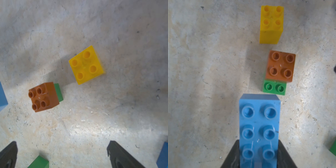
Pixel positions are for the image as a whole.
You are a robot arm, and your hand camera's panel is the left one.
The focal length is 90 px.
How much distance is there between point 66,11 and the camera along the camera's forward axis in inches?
5.98

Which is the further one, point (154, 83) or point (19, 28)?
point (19, 28)

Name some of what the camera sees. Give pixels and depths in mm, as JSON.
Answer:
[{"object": "yellow brick", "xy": [87, 64], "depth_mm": 112}]

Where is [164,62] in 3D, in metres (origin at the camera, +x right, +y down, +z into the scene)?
(0.087, -0.022, 0.127)

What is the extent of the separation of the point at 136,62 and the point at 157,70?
0.88 inches

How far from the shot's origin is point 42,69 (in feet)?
0.577

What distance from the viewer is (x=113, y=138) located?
0.493 ft

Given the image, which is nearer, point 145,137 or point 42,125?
point 145,137

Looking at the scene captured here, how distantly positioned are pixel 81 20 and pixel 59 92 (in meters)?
0.111

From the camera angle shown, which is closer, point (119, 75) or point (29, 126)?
point (119, 75)

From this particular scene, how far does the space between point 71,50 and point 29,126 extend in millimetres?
191

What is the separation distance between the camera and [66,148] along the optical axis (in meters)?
0.177

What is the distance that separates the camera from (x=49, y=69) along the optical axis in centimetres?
17.1

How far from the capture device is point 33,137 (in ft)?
0.666

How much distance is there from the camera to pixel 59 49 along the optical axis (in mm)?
161

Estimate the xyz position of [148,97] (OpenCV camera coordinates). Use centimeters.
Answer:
(7.7, 1.6, 13.4)

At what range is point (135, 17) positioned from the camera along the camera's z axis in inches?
5.13

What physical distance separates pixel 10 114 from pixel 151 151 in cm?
30.1
